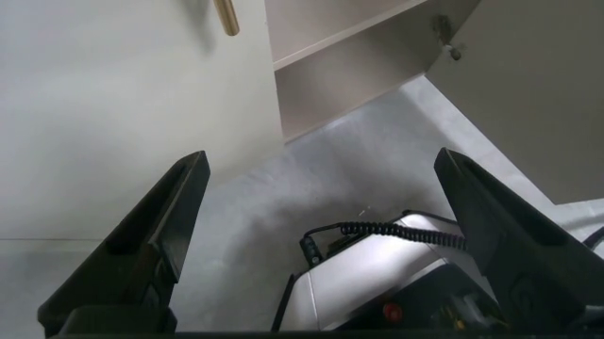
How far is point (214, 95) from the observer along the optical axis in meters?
0.327

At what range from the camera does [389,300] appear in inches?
18.82

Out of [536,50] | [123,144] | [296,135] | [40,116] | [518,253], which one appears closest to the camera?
[518,253]

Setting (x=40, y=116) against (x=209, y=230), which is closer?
(x=40, y=116)

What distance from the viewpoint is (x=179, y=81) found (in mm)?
278

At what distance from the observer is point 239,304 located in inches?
26.41

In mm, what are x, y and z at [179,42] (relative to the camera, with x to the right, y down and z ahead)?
(-96, -102, 240)

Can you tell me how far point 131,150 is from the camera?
1.112 ft

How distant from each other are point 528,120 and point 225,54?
1.721 ft

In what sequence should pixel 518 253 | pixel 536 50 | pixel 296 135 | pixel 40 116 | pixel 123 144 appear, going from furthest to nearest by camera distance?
pixel 296 135, pixel 536 50, pixel 123 144, pixel 40 116, pixel 518 253

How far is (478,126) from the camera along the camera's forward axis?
0.628 metres

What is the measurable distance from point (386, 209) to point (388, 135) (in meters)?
0.184

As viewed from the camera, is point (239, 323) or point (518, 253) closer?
point (518, 253)

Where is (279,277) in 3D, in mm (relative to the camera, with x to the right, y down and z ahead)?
(-51, 236, 687)

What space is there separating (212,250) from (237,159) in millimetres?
259

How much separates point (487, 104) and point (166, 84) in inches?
22.17

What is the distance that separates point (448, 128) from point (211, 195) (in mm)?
602

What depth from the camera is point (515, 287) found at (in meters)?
0.086

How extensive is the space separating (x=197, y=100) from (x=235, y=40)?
0.084m

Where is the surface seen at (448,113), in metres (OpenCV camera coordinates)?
(0.370, -0.149, 0.775)

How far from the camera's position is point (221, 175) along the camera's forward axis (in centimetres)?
58.6

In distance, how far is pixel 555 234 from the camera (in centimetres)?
8.6
